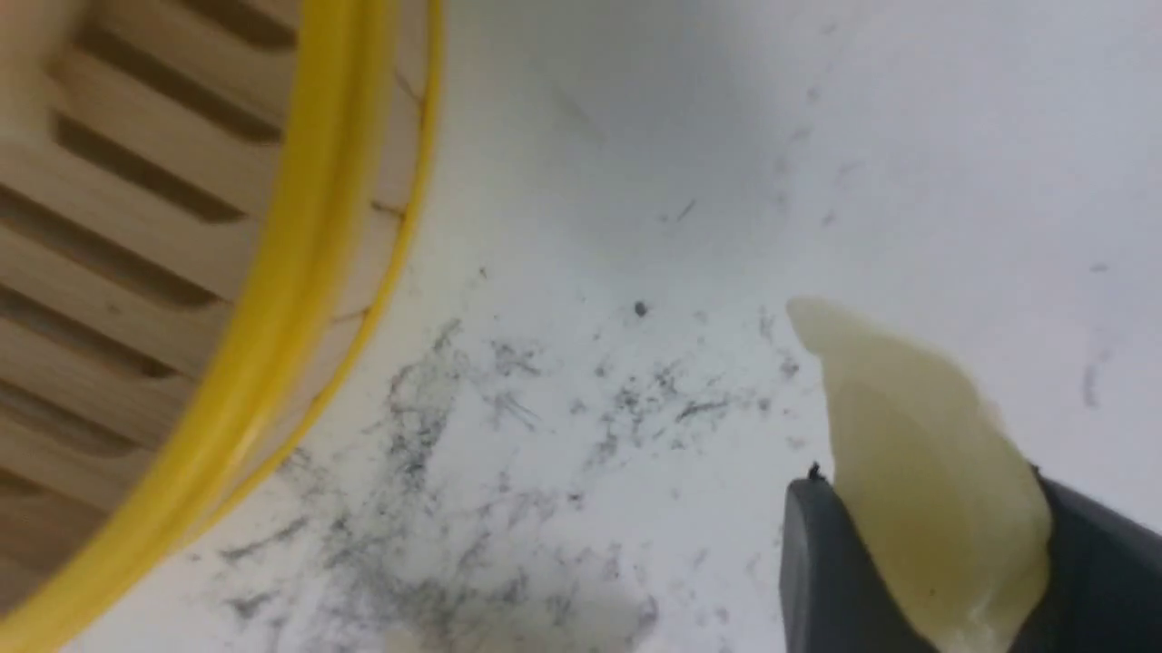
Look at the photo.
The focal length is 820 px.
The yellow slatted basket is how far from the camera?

Roughly 133 millimeters.

